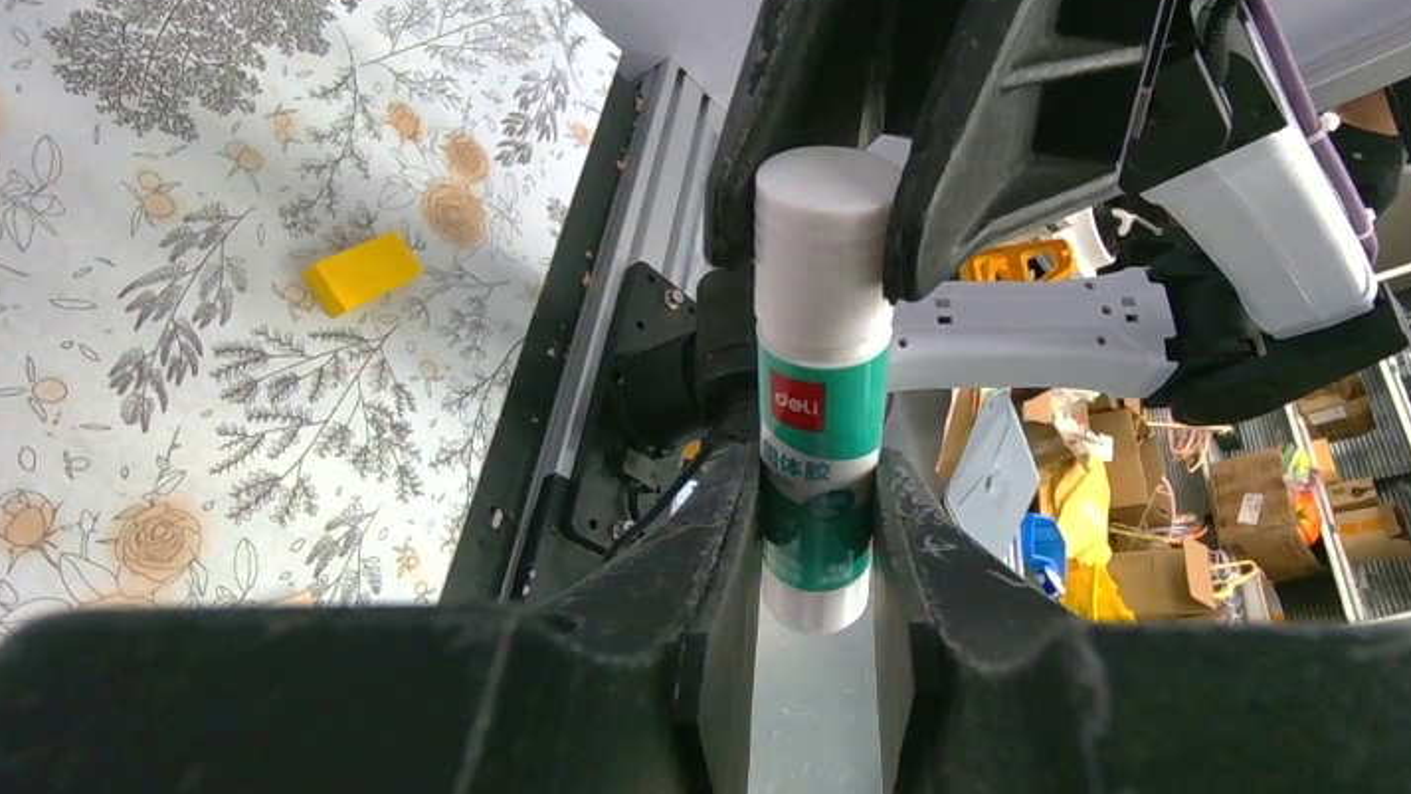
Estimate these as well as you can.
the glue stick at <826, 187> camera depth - 107mm
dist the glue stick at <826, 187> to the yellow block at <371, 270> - 373mm
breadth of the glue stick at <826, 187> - 18mm
